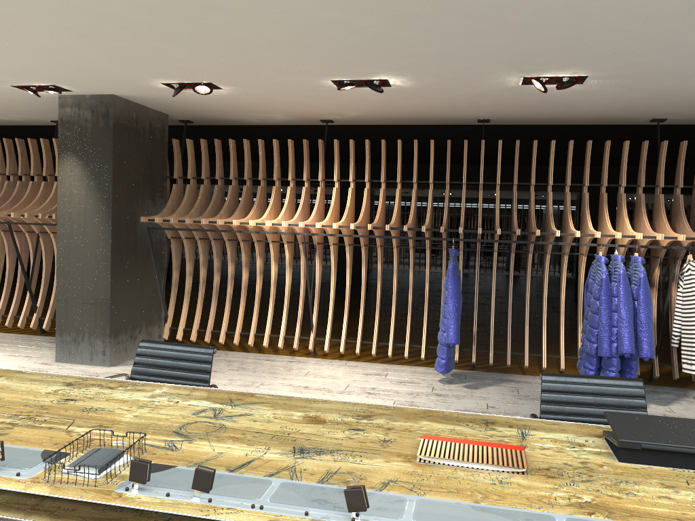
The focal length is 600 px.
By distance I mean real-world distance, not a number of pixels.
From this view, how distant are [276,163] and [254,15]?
11.5ft

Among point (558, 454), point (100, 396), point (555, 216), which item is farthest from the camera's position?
point (555, 216)

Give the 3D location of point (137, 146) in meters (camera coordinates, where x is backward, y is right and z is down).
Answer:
(-6.52, -2.28, -1.12)

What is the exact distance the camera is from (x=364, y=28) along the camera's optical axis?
3.76 m

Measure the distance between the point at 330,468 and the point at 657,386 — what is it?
17.4ft

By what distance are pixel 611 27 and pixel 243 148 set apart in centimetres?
861

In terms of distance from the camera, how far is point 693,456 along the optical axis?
205cm

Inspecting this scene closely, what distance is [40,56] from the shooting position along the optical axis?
185 inches

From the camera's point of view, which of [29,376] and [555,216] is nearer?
[29,376]

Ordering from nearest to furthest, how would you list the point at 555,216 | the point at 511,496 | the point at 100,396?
1. the point at 511,496
2. the point at 100,396
3. the point at 555,216

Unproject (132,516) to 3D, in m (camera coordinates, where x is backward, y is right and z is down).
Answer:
(-1.78, -0.64, 0.79)

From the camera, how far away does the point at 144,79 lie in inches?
211

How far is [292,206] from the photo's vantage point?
7.14 m

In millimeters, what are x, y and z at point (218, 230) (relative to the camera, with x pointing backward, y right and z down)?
(-6594, -1409, -210)

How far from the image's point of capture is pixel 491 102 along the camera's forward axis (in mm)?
5868

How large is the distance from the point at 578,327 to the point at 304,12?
4.57m

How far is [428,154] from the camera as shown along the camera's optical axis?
37.1 ft

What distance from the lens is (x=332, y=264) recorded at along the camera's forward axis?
22.9ft

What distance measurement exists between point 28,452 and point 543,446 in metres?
1.81

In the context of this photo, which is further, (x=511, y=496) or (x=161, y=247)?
(x=161, y=247)

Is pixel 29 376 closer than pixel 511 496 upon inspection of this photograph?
No

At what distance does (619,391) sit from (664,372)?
15.3 feet

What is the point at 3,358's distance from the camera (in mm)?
6394
